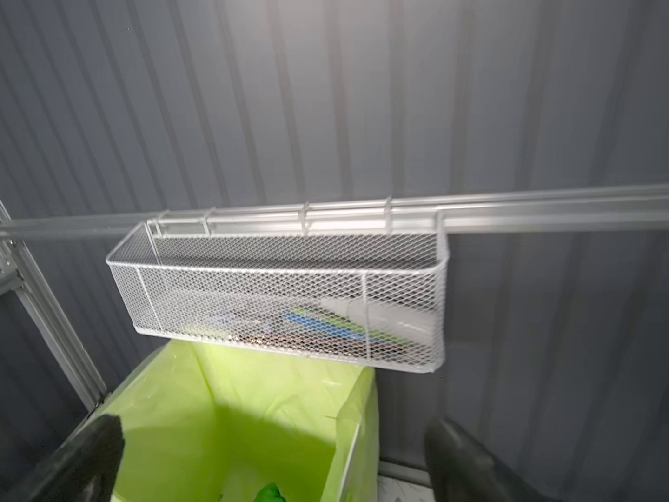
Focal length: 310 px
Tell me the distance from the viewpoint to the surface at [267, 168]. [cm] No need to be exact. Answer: 39cm.
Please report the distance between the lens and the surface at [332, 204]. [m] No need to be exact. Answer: 0.39m.
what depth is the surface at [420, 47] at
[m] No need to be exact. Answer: 0.31m.
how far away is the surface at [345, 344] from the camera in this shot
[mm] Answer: 343mm.
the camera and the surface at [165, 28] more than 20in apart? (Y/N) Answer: N.
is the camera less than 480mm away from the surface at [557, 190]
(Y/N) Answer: Y.
